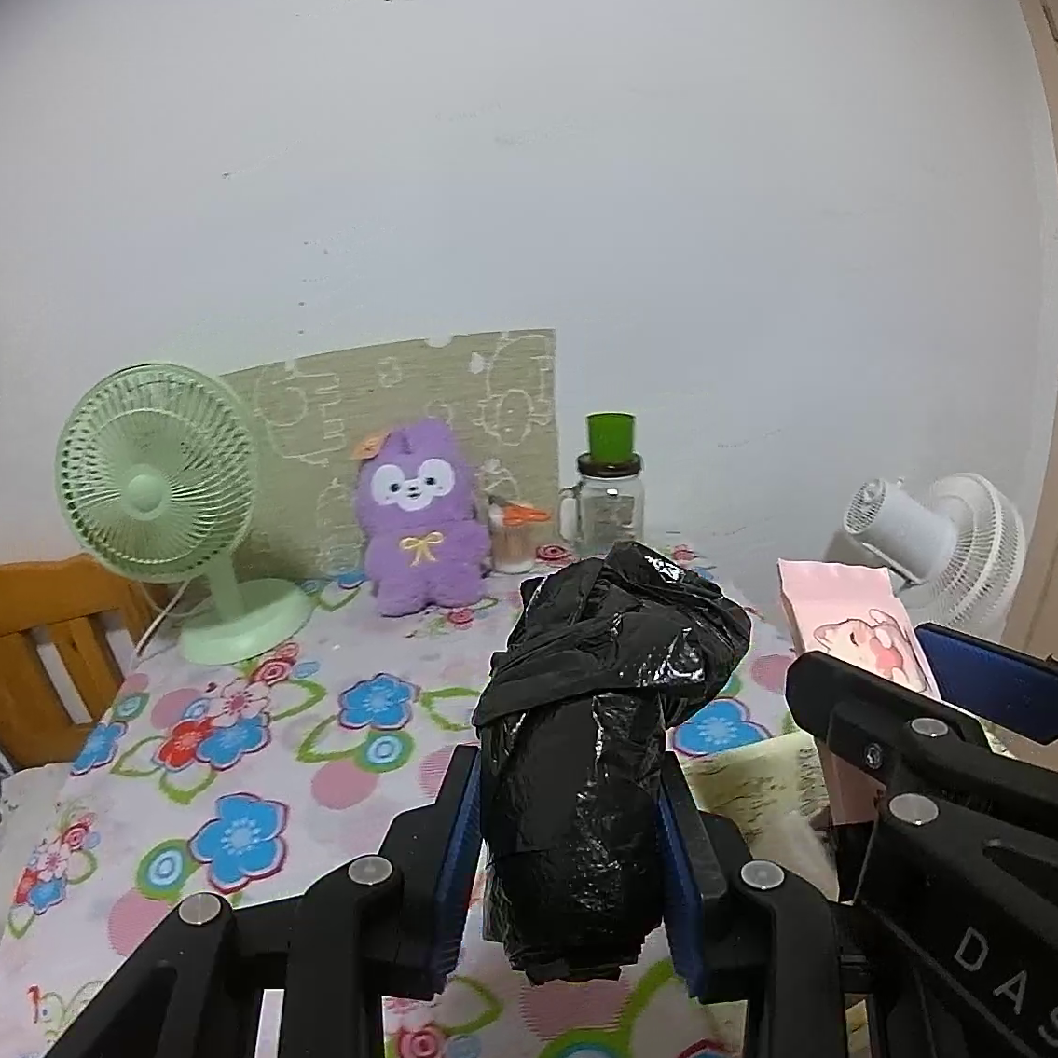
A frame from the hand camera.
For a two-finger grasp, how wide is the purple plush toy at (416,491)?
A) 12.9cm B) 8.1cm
A
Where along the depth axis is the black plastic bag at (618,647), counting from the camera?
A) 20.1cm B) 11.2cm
B
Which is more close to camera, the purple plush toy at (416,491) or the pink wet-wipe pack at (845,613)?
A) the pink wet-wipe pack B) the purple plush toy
A
